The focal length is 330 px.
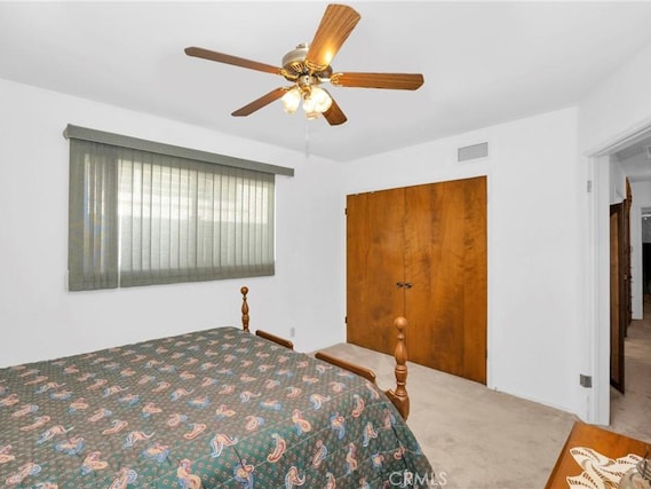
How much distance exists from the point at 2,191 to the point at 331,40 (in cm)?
244

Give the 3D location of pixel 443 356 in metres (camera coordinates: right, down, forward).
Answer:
(1.22, 1.17, 3.47)

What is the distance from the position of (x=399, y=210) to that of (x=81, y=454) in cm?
339

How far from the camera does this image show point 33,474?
1.00 m

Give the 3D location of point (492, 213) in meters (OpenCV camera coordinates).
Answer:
(1.57, -0.29, 3.14)

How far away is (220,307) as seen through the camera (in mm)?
3291

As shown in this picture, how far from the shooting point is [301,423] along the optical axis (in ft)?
4.37

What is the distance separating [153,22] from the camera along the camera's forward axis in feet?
5.47

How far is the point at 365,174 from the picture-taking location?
13.9ft

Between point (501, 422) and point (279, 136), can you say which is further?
point (279, 136)

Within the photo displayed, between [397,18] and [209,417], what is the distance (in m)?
1.99

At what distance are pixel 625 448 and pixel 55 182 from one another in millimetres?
3397

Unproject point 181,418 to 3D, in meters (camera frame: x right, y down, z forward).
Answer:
(-0.58, 0.70, 1.33)

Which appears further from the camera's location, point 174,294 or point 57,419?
point 174,294

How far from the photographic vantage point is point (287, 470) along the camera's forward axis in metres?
1.22

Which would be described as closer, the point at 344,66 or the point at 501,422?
the point at 344,66

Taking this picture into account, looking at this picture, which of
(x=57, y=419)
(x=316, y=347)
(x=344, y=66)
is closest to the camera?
(x=57, y=419)

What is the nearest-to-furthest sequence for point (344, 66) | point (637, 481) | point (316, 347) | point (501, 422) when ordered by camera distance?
1. point (637, 481)
2. point (344, 66)
3. point (501, 422)
4. point (316, 347)

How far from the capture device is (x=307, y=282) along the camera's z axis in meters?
4.07

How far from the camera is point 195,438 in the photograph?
1.19m

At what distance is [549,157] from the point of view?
281cm

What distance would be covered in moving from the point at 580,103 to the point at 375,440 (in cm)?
287

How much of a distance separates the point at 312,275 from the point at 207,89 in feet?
7.91
